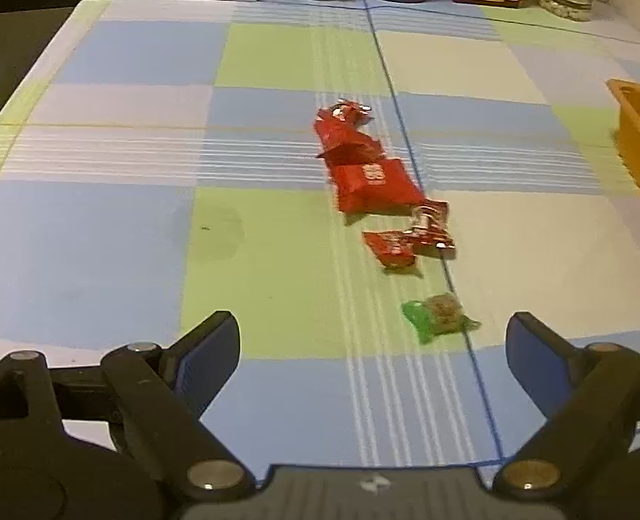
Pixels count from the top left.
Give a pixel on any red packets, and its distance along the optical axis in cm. (370, 177), 39.0 cm
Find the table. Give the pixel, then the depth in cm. (114, 136), 43.5 cm
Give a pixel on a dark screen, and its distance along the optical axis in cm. There isn't a dark screen in this view.
